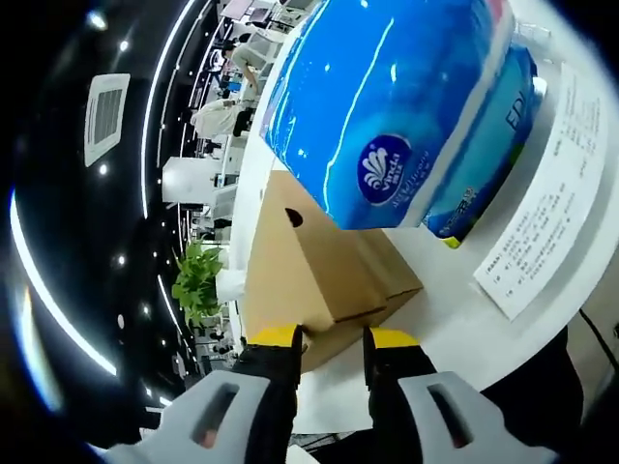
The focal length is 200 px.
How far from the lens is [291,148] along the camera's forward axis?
0.236ft

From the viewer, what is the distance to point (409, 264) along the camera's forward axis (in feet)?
0.53

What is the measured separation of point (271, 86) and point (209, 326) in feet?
20.86

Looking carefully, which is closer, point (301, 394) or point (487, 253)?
point (487, 253)

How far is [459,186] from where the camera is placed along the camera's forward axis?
79 millimetres

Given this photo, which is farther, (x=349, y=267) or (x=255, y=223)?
(x=255, y=223)

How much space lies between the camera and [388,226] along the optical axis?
6.7 centimetres

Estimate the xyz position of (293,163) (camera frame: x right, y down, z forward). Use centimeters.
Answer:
(-1.2, -2.7, 7.2)

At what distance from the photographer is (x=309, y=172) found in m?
0.06

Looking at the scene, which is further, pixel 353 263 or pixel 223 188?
pixel 223 188

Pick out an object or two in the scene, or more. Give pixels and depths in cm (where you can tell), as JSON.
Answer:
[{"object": "box", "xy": [309, 271], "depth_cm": 12.0}, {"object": "plant", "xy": [198, 280], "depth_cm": 67.5}, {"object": "printed sheet", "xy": [551, 203]}, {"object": "table", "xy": [445, 319], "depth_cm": 12.9}]

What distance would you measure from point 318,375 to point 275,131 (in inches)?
13.91

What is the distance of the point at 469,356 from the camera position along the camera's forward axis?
105mm

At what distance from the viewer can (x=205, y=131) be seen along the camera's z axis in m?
2.00

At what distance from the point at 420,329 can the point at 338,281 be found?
9.5cm

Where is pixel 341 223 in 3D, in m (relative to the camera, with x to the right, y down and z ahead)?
(0.005, -0.004, 0.059)

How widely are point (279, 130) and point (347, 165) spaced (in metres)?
0.05

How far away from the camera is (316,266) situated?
0.405ft
